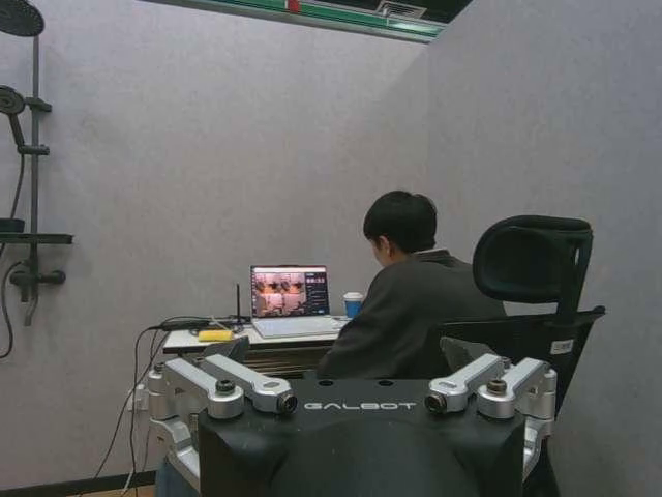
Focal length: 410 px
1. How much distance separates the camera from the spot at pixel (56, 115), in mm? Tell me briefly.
The spot at pixel (56, 115) sits 1722 millimetres from the camera.
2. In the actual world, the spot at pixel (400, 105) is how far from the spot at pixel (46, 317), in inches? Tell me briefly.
distance from the spot at pixel (400, 105) to the spot at pixel (46, 317) is roughly 77.2 inches
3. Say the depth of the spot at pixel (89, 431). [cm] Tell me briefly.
The spot at pixel (89, 431) sits 175.9 centimetres from the camera.
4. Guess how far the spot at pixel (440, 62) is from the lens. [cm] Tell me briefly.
The camera sees the spot at pixel (440, 62) at a depth of 206.6 centimetres.
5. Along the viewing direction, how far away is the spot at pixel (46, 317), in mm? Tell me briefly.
The camera is separated from the spot at pixel (46, 317) by 1714 millimetres.
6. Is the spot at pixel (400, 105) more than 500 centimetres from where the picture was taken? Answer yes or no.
No
